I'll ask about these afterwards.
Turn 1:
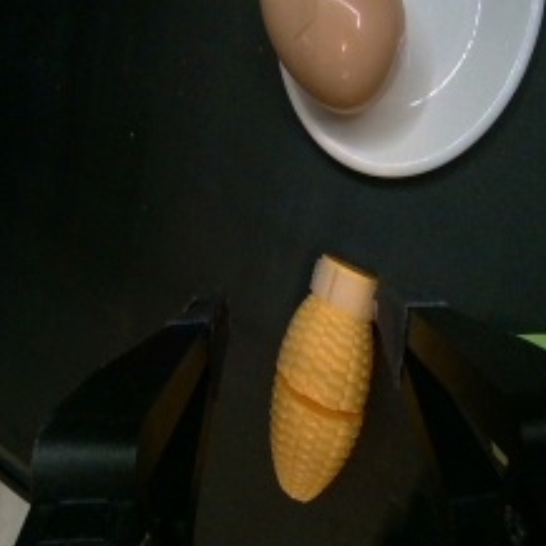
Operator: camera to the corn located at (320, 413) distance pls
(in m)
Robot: 0.166
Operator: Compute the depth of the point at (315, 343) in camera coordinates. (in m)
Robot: 0.164
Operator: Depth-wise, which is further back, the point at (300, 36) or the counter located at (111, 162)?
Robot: counter located at (111, 162)
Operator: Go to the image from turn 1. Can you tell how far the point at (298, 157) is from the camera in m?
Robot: 0.179
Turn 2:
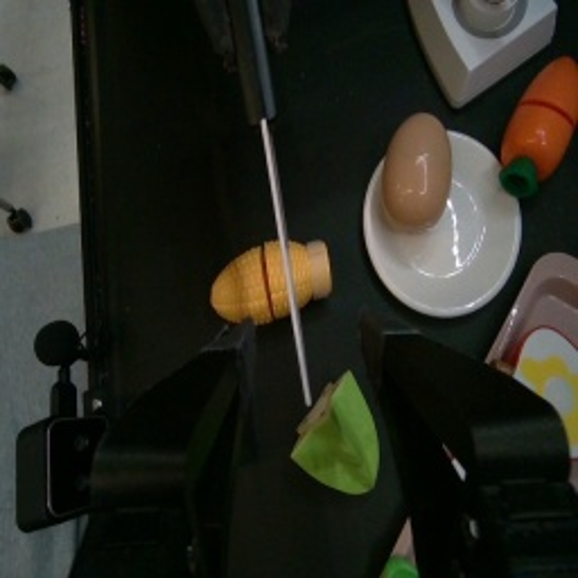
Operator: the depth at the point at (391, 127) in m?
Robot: 0.269
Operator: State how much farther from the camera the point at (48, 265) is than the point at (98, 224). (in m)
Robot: 0.105
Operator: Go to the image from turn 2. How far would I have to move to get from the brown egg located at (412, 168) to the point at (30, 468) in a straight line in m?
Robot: 0.274
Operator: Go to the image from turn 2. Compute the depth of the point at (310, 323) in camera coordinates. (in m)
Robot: 0.250
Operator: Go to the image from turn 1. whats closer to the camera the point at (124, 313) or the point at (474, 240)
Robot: point at (474, 240)
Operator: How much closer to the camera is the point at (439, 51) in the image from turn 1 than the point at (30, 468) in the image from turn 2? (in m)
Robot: 0.070
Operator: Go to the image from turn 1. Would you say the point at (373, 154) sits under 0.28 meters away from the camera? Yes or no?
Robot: Yes
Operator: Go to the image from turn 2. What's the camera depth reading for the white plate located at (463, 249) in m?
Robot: 0.237
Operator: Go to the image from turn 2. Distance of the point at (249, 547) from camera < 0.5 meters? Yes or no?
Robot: Yes
